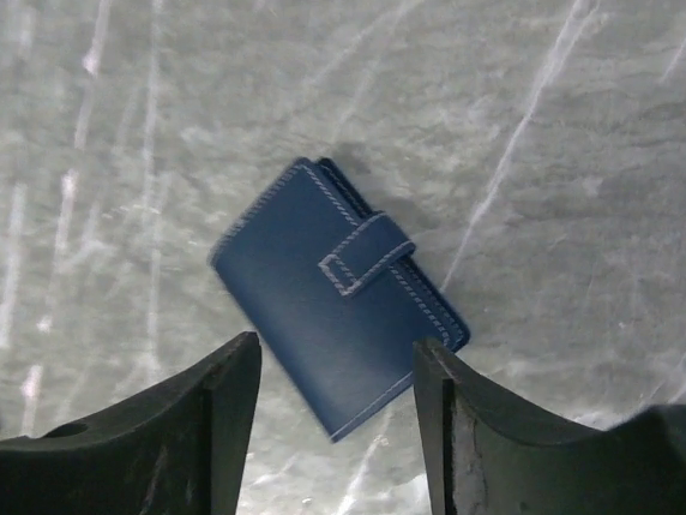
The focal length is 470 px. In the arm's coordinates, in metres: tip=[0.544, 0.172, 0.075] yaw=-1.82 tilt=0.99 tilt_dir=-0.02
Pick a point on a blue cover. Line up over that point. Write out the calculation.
Blue cover: pixel (317, 267)
Spot straight below the gripper: (384, 333)
Gap right in the image: about -0.029 m
Gap up in the image: about 0.028 m
Image right, in the arm's axes = (cos(yaw), sin(yaw)) = (cos(-1.82), sin(-1.82)) = (-0.247, -0.969)
Image up, in the arm's axes = (-sin(yaw), cos(yaw)) = (0.969, -0.247)
Move = gap right * image right + gap up * image up = -0.029 * (-0.247, -0.969) + 0.028 * (0.969, -0.247) = (0.034, 0.021) m
Goal = tip + move = (0.544, 0.172) + (0.034, 0.021) = (0.578, 0.193) m
Length of the move = sqrt(0.034^2 + 0.021^2) = 0.040 m
Lined up before the move (within 0.02 m)? 0.040 >= 0.02, so no
